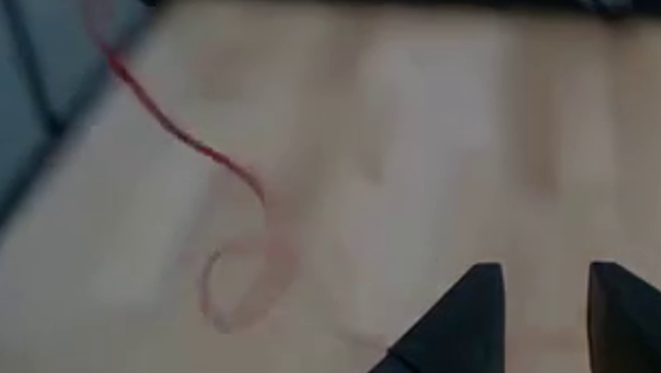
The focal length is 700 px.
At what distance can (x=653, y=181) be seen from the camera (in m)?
0.49

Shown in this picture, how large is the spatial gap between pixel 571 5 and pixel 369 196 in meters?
0.30

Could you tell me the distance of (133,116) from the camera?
60.7 centimetres

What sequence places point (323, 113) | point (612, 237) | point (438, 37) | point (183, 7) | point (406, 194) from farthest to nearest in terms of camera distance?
1. point (183, 7)
2. point (438, 37)
3. point (323, 113)
4. point (406, 194)
5. point (612, 237)

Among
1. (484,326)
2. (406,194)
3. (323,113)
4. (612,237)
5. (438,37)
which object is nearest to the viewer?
(484,326)

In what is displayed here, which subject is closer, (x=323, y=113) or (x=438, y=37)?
(x=323, y=113)

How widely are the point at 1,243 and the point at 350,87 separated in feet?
0.90

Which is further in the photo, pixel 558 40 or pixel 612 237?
pixel 558 40

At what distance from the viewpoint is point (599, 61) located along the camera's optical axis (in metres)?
0.60

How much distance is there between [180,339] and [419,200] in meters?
0.18

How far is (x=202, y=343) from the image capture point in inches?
17.52

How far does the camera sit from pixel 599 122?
0.54 metres

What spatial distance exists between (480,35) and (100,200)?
34.8 centimetres

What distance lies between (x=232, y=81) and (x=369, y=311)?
0.27m

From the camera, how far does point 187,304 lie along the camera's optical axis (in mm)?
467

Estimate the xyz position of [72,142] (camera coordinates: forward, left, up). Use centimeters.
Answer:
(59.2, 19.3, 3.5)

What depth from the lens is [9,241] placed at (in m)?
0.53

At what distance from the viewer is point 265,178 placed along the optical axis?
21.21 inches

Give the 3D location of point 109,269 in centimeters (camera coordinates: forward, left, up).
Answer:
(49.5, 13.8, -5.4)

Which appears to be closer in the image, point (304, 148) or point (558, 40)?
point (304, 148)

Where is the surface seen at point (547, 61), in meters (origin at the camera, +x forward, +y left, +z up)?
(0.605, -0.193, 0.112)

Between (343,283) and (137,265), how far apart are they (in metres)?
0.14

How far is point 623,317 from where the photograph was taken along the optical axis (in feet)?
0.26
